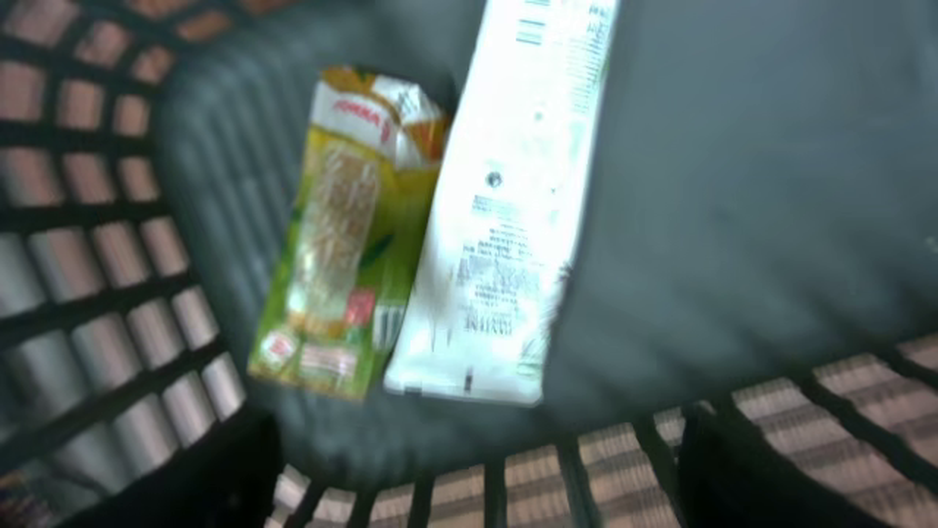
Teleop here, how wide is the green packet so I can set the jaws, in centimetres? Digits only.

5.5

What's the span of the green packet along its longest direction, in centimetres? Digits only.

13.6

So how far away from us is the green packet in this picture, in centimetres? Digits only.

19.3

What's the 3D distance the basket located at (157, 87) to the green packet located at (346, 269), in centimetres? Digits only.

12.3

